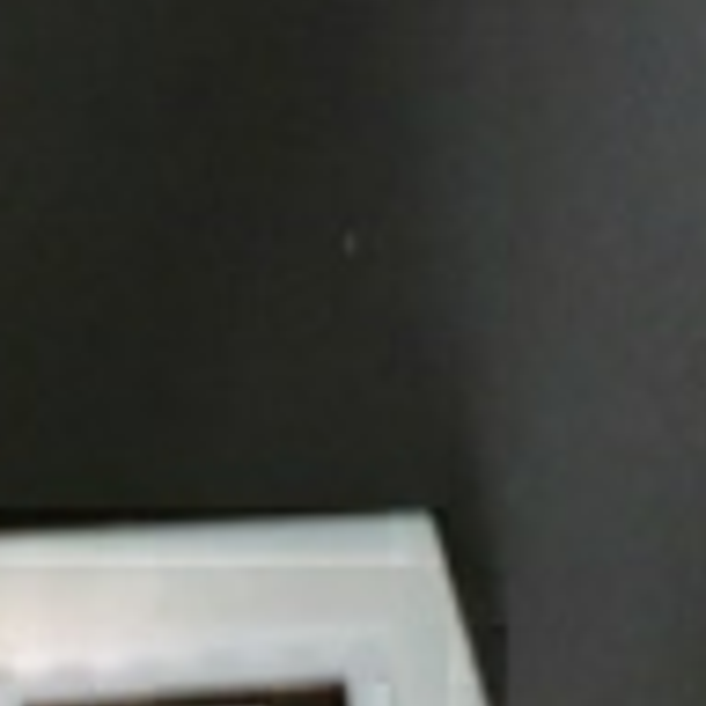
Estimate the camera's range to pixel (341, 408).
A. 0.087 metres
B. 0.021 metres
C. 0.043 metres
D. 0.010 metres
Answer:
A
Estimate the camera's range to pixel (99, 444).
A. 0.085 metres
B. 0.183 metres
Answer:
A
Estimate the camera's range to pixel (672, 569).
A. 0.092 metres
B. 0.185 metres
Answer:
A
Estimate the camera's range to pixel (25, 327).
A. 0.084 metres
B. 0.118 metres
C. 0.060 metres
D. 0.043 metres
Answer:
A
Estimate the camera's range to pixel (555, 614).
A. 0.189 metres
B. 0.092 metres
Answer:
B
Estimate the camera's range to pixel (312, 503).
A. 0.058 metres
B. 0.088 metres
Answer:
B
